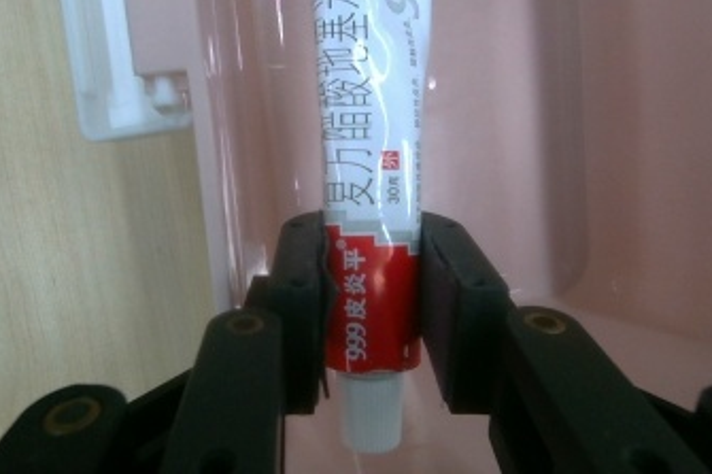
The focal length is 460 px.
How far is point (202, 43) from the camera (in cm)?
7.4
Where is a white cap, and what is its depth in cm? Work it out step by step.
Location: (373, 415)
Edges: (343, 413), (402, 413)
Apparent size = 402 - 343 = 59 px
Actual size ≈ 1.2 cm
Distance = focal length × actual size / apparent size = 460 × 1.2 / 59 = 9.4 cm
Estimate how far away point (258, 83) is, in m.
0.199
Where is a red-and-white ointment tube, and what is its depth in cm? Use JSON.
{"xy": [370, 209], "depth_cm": 7.7}
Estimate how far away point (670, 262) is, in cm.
16.8
